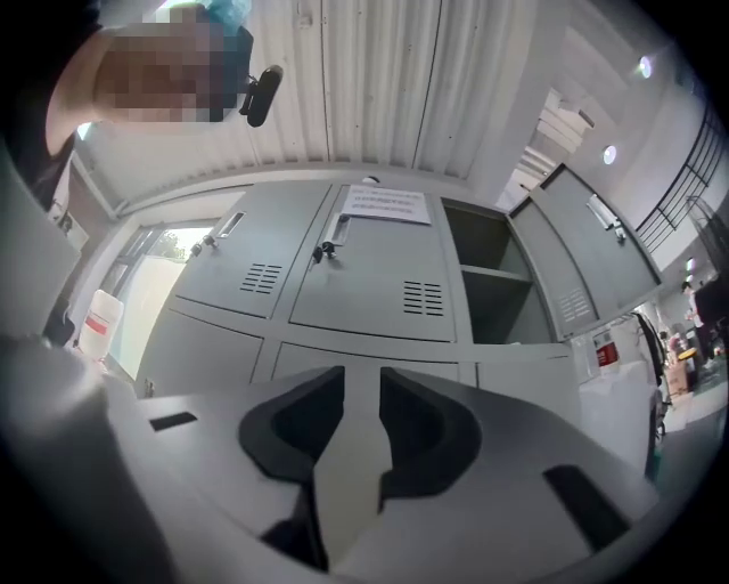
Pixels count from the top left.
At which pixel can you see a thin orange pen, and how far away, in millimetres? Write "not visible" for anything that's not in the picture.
not visible
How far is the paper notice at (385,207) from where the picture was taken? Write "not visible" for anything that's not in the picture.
around 406 mm
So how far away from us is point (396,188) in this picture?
around 463 mm
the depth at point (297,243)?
around 334 mm
